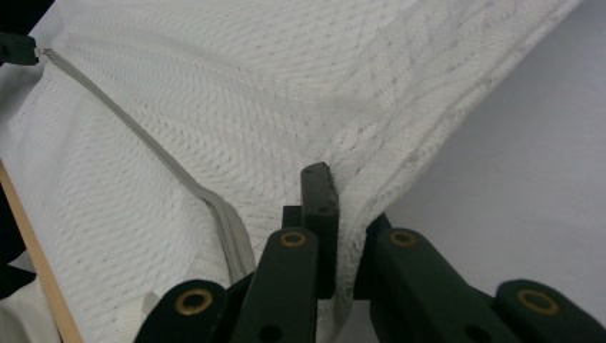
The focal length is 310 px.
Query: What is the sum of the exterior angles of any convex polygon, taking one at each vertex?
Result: 360 degrees
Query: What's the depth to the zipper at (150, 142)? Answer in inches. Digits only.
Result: 7.5
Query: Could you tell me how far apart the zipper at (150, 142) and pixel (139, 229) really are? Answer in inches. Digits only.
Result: 2.1
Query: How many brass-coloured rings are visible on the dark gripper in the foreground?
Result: Four brass-coloured rings are visible on the gripper in the foreground.
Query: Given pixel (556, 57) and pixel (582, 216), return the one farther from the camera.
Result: pixel (556, 57)
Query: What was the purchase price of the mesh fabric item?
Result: The purchase price of the mesh fabric item cannot be determined from the photo.
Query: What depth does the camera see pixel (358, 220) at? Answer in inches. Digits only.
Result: 3.2
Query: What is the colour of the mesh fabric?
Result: The mesh fabric is white.
